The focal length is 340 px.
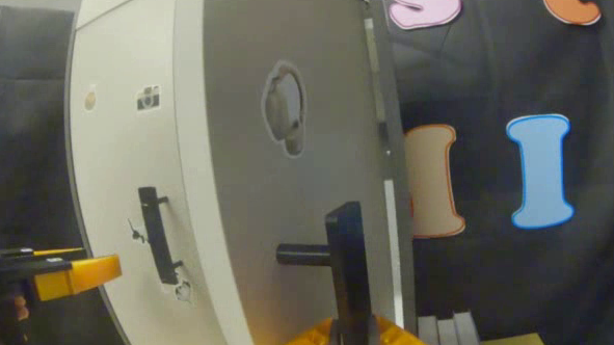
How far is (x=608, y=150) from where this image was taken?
0.558 meters

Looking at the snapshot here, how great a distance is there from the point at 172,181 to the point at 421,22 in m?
0.739

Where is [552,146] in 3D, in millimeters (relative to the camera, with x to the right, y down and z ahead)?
(576, -78, 637)

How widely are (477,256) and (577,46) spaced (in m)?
0.677

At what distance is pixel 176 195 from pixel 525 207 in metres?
0.756

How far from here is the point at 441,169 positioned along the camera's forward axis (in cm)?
78.2

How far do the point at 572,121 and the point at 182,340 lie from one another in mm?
963

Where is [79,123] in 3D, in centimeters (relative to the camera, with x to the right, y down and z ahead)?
(-39.6, -9.8, 47.6)

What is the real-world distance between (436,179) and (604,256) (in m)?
0.539

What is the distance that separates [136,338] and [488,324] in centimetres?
89.3

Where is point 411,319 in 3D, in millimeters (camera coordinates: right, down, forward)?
(119, 196, 343)

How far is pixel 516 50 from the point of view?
651mm

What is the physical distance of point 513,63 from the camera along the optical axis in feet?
2.164

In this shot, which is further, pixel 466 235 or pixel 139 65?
pixel 466 235

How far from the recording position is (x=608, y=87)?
53.7cm

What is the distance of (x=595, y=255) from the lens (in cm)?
60.4

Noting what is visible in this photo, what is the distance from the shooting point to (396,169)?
327mm

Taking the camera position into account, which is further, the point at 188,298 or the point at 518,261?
the point at 518,261

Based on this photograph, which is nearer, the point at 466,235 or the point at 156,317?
the point at 156,317

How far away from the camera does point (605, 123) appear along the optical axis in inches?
21.85

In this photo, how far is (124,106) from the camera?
0.438m
